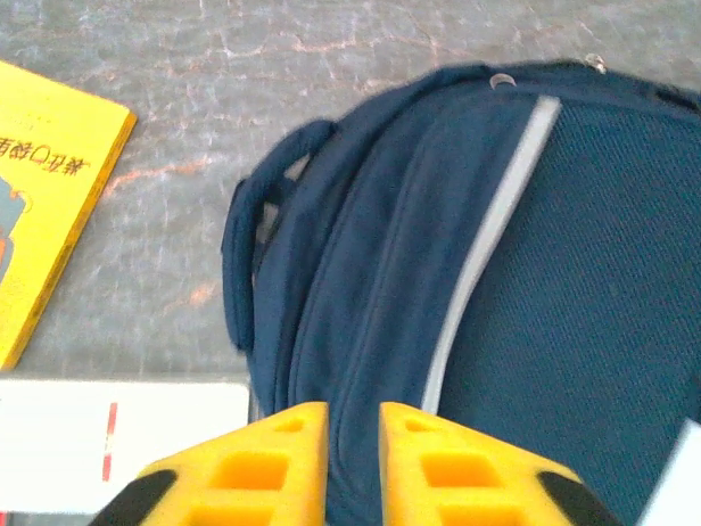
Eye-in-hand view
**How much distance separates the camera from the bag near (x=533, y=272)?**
214 millimetres

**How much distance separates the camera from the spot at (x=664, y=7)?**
354 millimetres

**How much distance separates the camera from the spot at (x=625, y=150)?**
211 millimetres

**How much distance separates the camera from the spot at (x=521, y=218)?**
215 millimetres

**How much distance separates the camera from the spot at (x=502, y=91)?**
228 millimetres

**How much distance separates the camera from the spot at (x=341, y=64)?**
355 millimetres

